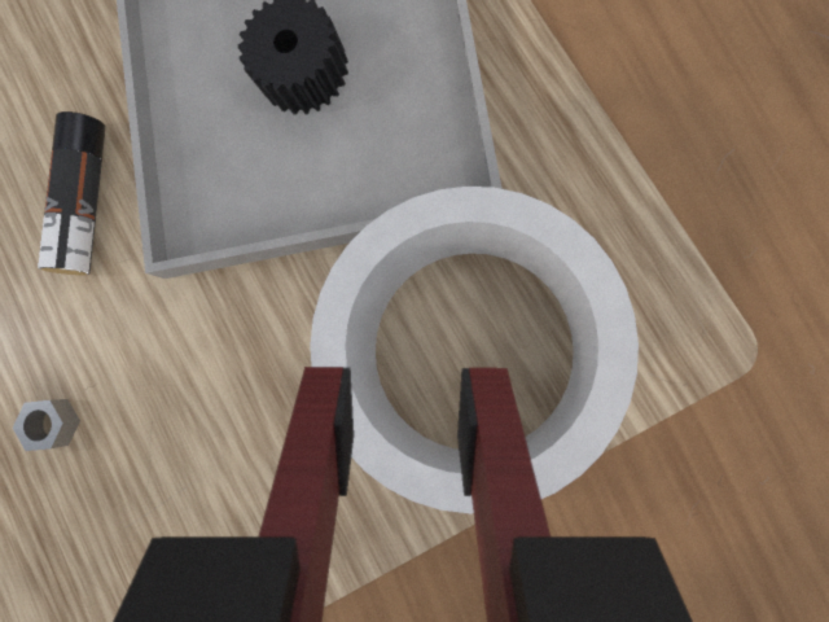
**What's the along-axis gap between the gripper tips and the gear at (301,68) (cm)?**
About 13.9 cm along the axis.

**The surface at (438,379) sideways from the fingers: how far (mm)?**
Looks like 12 mm to the right.

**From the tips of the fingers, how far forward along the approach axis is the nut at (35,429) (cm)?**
Still 8.8 cm.

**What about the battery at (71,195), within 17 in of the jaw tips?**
yes

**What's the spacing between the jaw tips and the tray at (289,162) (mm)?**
approx 149 mm

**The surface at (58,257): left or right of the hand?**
Going by the photo, left.

